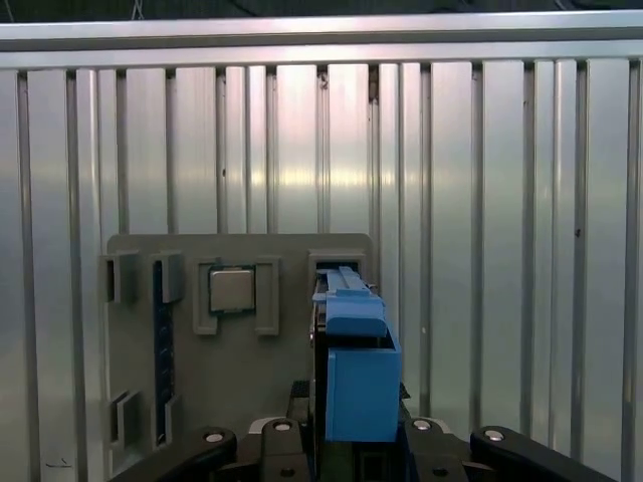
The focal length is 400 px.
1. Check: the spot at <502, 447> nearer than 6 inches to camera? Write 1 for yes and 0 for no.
1
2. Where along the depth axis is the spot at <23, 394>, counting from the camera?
The camera is 32 centimetres from the spot at <23, 394>.
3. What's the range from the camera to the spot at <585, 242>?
31 centimetres, roughly.
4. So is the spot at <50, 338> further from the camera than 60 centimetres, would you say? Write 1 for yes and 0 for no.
0
